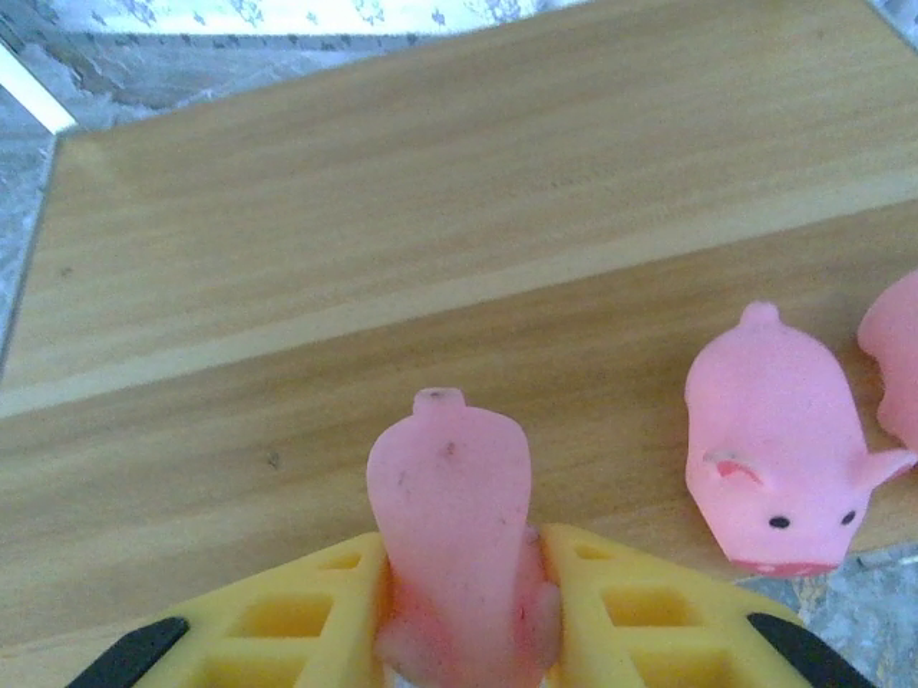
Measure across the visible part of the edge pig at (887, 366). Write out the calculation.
Actual span ~ 3.0 cm
Opposite edges: (887, 288), (887, 432)
Span in pixels = 432 - 288 = 144 px
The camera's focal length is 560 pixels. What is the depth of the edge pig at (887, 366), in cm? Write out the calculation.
Distance = focal length * actual span / span in pixels = 560 * 3.0 / 144 = 11.7 cm
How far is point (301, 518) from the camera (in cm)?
13.0
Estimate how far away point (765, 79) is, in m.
0.173
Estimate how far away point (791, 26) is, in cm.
18.2
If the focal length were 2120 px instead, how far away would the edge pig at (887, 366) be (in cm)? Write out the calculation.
Distance = focal length * actual span / span in pixels = 2120 * 3.0 / 144 = 44.2 cm
